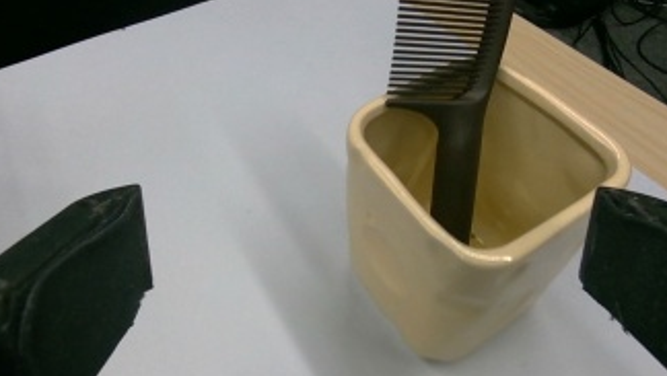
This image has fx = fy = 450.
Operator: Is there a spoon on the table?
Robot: No, there is no spoon in view.
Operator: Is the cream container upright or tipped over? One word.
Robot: Upright
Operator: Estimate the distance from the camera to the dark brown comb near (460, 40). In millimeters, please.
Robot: Approximately 177 mm.
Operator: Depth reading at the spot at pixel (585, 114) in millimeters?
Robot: Approximately 353 mm.
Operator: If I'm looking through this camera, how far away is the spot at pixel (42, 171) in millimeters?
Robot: Approximately 308 mm.
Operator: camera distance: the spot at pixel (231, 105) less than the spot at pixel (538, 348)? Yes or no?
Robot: No.
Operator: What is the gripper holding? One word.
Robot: Nothing
